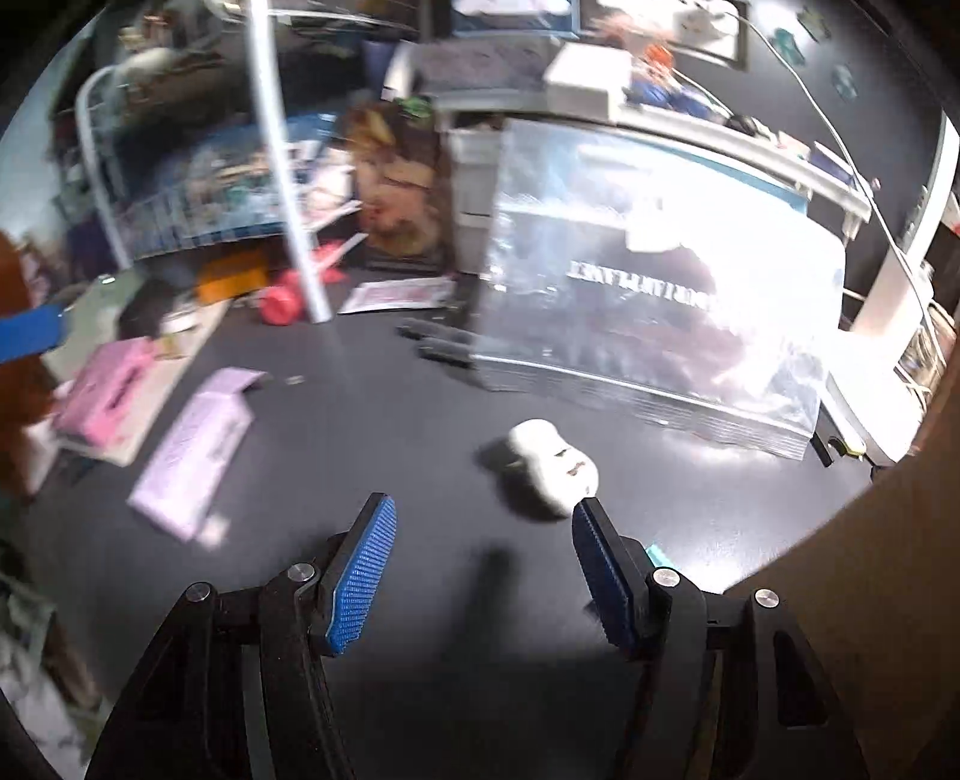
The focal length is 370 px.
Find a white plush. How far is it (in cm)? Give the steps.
Pixel: (564, 477)
Opposite edges: (530, 481), (571, 446)
Size in the image = sqrt((571 - 530)**2 + (481 - 446)**2) = 54 px
True size ~ 2.4 cm
Distance = focal length * true size / size in the image = 370 * 2.4 / 54 = 16.4 cm
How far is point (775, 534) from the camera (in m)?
0.141
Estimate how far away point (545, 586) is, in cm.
13.9
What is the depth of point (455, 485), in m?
0.172
